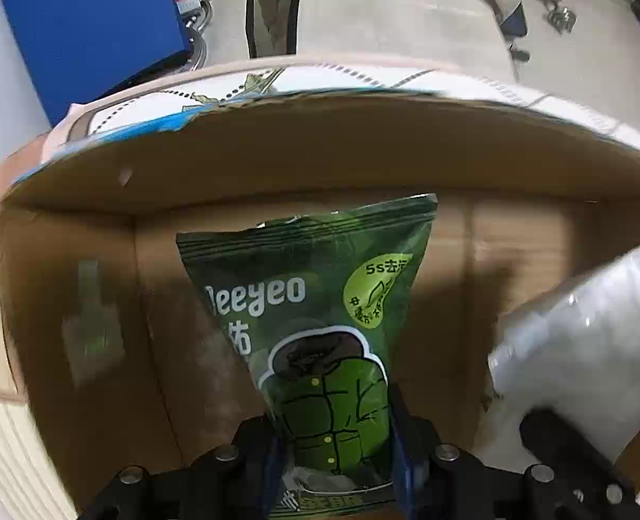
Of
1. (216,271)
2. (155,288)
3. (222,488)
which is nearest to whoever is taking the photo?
(222,488)

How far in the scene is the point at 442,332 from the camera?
0.590 feet

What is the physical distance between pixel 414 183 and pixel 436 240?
3.6 cm

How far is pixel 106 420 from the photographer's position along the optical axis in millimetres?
119

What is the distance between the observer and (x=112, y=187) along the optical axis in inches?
4.03

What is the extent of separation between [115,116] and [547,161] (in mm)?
247

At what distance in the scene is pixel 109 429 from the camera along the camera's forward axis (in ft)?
0.39

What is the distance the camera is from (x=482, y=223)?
0.573 feet

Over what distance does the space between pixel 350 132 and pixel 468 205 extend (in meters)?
0.11

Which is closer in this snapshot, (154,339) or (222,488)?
(222,488)

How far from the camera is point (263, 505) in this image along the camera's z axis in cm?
5.8

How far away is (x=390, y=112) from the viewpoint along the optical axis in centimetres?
7.6

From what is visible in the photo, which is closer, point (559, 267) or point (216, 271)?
point (216, 271)

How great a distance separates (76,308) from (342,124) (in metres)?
0.13

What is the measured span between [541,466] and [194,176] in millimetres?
147

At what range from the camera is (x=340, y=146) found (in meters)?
0.10

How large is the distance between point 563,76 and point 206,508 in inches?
60.81

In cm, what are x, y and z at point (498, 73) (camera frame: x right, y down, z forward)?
(32.6, -36.9, 46.7)

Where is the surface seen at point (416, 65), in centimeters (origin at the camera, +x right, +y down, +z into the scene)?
(6.3, -13.6, 18.5)

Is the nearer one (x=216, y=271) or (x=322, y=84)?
(x=216, y=271)

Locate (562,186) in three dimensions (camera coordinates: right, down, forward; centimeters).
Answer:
(13.4, -4.7, 14.0)

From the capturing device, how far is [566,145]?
0.08 metres

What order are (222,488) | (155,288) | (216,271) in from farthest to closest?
(155,288) > (216,271) > (222,488)
